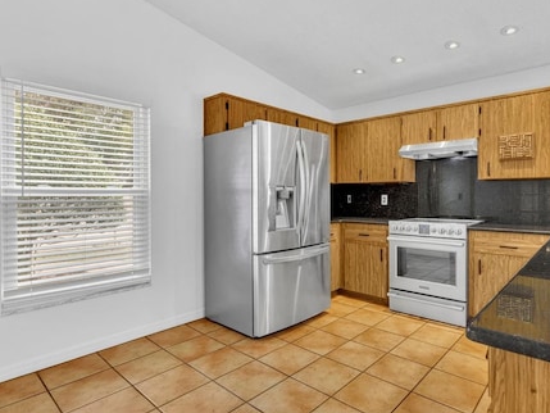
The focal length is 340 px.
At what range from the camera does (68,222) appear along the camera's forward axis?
110 inches

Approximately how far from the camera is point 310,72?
12.2 feet

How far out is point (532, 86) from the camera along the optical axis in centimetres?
290

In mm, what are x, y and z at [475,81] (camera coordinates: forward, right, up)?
(3299, 2131, 1332)

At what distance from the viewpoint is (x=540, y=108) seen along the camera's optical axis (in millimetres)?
2685

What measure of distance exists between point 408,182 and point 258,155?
202 cm

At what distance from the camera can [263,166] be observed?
2.85 meters

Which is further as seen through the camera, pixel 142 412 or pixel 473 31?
pixel 473 31

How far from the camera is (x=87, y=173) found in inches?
113

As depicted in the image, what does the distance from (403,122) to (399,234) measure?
1286mm

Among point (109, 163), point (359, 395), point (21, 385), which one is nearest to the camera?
point (359, 395)

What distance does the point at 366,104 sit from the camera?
433cm

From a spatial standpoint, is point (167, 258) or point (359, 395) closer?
point (359, 395)

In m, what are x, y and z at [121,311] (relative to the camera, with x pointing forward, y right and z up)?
(3.05, -1.21, -0.84)

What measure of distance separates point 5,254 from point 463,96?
414cm

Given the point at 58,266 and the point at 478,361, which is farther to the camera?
the point at 58,266

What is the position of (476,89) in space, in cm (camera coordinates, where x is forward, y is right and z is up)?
(329, 214, 124)

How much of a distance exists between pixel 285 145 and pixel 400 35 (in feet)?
4.54

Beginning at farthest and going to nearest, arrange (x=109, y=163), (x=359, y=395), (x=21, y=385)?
(x=109, y=163) → (x=21, y=385) → (x=359, y=395)

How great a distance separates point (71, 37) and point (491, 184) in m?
3.87

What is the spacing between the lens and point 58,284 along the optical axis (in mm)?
2781

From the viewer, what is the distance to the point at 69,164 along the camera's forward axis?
2779mm

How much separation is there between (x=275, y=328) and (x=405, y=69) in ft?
9.20
